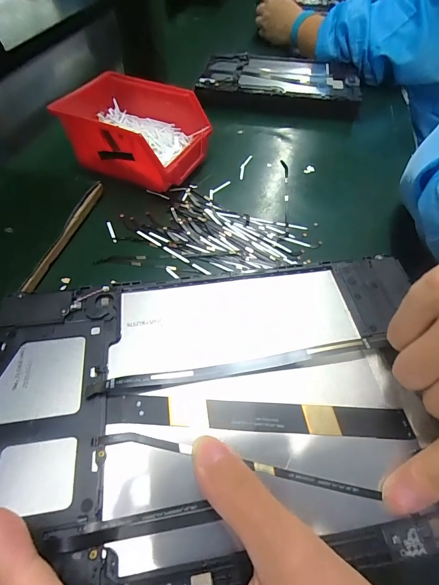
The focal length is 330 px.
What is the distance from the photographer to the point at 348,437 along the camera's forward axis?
6.08 inches

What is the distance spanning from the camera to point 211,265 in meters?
0.314

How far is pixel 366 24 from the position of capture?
495 millimetres

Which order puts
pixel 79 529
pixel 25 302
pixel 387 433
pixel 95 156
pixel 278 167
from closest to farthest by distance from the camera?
pixel 79 529, pixel 387 433, pixel 25 302, pixel 95 156, pixel 278 167

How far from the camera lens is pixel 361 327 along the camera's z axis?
187 millimetres

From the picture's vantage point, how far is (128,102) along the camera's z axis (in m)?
0.406

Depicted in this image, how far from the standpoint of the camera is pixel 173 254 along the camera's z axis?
12.70 inches

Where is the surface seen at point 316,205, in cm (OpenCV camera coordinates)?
(10.9, -9.8, 37.4)

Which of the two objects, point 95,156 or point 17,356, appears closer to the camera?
point 17,356

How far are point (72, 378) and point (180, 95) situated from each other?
33.9 cm

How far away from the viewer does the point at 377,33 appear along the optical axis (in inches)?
19.19

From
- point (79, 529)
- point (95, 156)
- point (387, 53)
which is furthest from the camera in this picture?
point (387, 53)

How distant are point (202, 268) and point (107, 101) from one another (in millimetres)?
260

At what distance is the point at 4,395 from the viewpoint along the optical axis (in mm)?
159

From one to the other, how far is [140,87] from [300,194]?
222 mm

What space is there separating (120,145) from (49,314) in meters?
0.230

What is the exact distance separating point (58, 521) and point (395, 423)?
152 millimetres

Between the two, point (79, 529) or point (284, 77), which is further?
point (284, 77)

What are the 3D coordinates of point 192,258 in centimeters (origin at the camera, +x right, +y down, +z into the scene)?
(-2.6, -3.3, 32.0)

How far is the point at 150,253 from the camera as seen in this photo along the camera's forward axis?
0.321 m

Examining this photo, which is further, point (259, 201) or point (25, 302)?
point (259, 201)

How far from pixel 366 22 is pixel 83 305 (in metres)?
0.591

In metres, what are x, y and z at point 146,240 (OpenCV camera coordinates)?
(-0.073, -0.052, 0.332)
